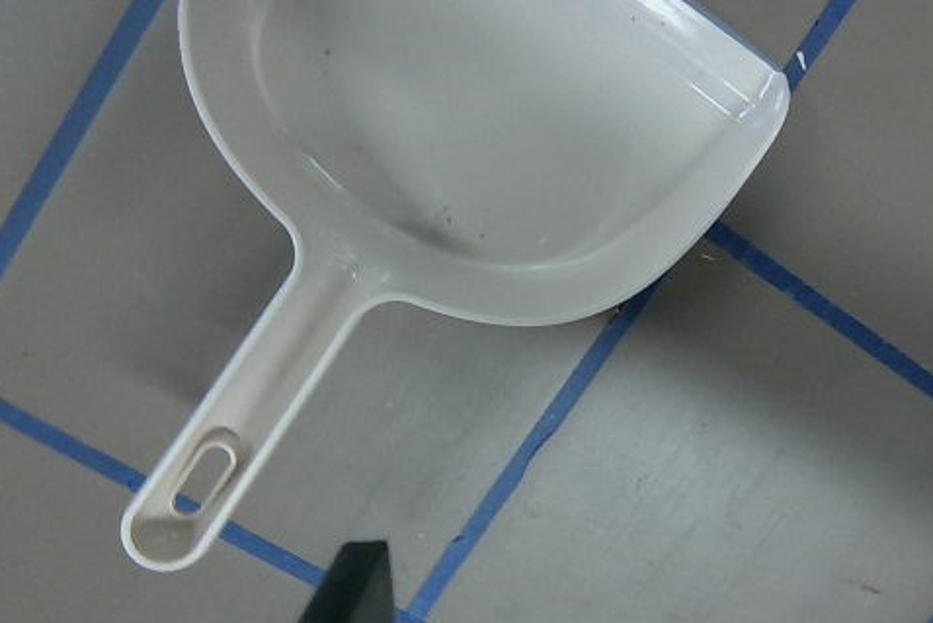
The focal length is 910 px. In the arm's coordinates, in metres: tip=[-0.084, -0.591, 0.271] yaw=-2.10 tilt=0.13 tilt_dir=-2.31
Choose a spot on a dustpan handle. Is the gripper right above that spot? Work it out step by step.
Dustpan handle: at (274, 372)
Spot straight below the gripper: (565, 286)
Offset right in the picture: about -0.115 m
Offset up in the picture: about -0.020 m
Picture right, in the arm's axes = (cos(yaw), sin(yaw)) = (cos(-2.10), sin(-2.10)) = (-0.505, -0.863)
Picture up, in the arm's axes = (-sin(yaw), cos(yaw)) = (0.863, -0.505)
Move = offset right * picture right + offset up * picture up = -0.115 * (-0.505, -0.863) + (-0.020) * (0.863, -0.505) = (0.041, 0.109) m
New position = tip + move = (-0.084, -0.591) + (0.041, 0.109) = (-0.043, -0.482) m
Distance to move = sqrt(0.041^2 + 0.109^2) = 0.116 m
Lined up (within 0.02 m)? 0.116 >= 0.02, so no
